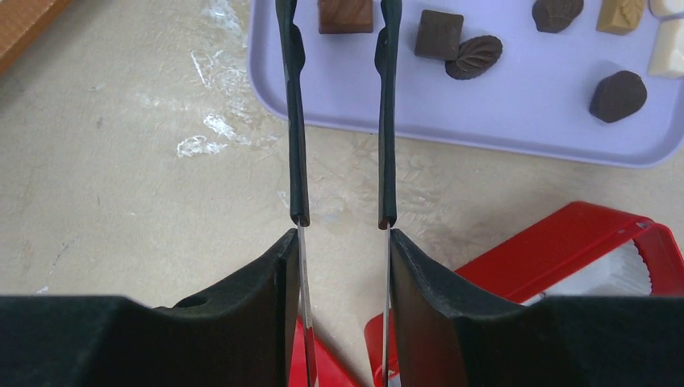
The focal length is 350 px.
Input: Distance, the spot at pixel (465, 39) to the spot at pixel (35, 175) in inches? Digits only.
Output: 11.9
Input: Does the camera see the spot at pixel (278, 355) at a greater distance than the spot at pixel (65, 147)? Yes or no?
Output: No.
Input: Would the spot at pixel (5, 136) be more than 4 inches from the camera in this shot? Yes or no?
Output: Yes.
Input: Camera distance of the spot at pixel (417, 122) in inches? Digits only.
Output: 9.5
